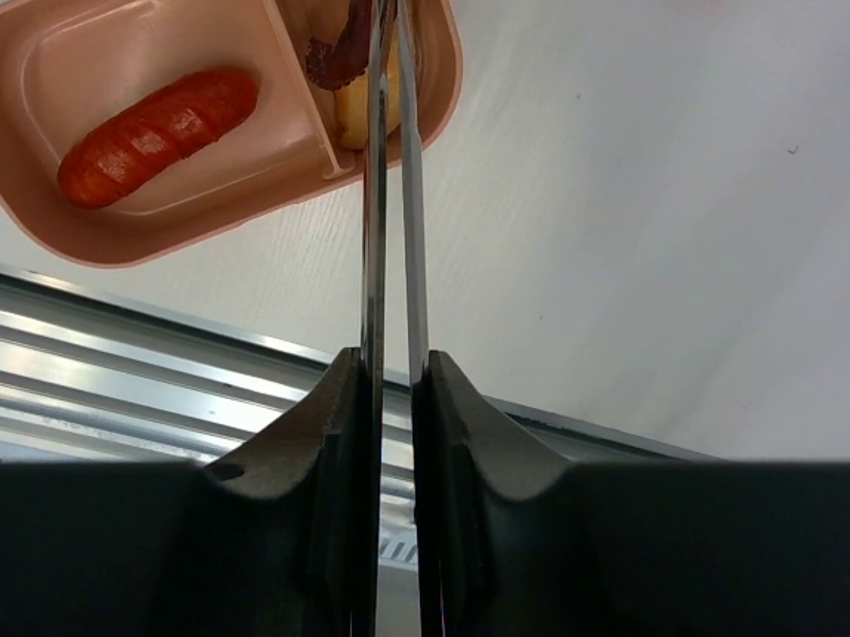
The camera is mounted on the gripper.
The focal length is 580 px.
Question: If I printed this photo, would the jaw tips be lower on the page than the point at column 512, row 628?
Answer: no

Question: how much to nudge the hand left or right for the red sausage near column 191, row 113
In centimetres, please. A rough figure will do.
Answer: left 8 cm

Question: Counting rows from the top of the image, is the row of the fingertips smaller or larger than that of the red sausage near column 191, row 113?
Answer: larger

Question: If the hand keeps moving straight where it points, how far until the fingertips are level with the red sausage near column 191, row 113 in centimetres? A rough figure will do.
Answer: 11 cm

